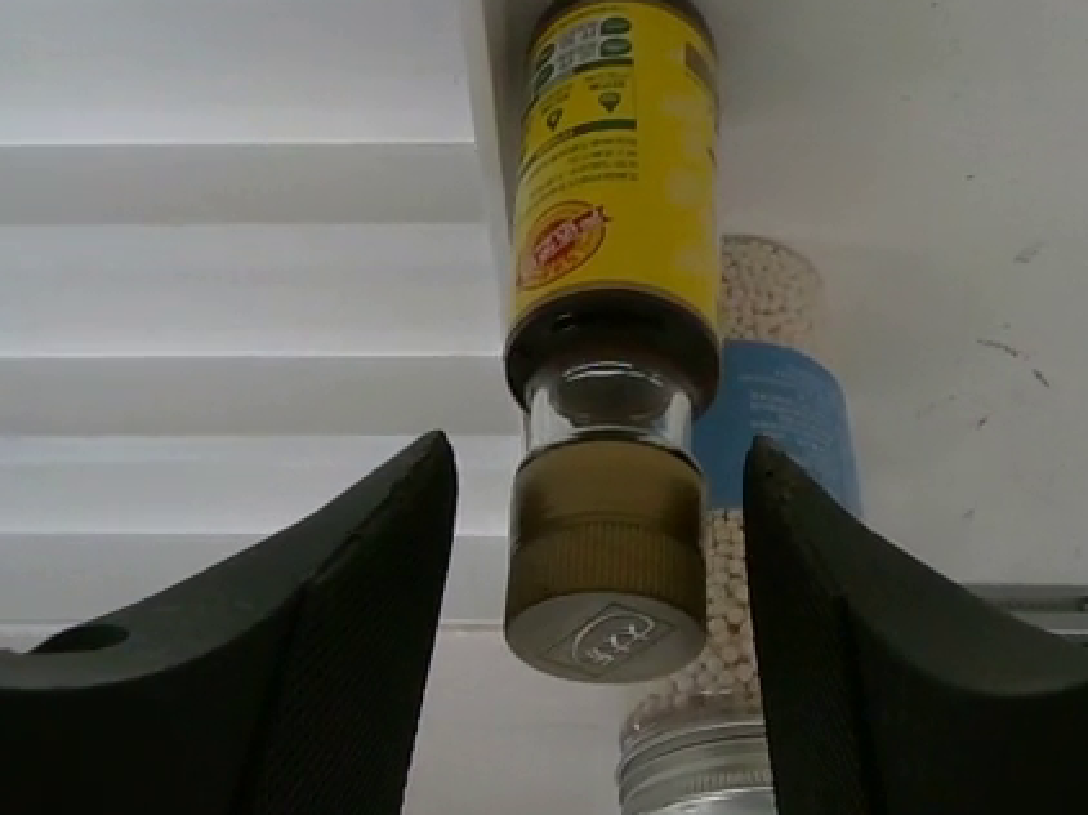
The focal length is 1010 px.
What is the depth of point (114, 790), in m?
0.055
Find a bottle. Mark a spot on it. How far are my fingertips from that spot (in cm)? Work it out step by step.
Where the fingertips would meet: pixel (597, 455), depth ≈ 14.9 cm
Bottle: pixel (614, 341), depth ≈ 15.4 cm
Forward = object depth - fingertip depth = 15.4 - 14.9 = 0.5 cm
Right of the fingertips ≈ 0.2 cm
Down from the fingertips ≈ -1.7 cm
Total distance = sqrt(forward^2 + right^2 + down^2) = sqrt(0.5^2 + 0.2^2 + (-1.7)^2) = 1.8 cm
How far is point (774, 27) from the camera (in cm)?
23.4
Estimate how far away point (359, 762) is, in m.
0.098
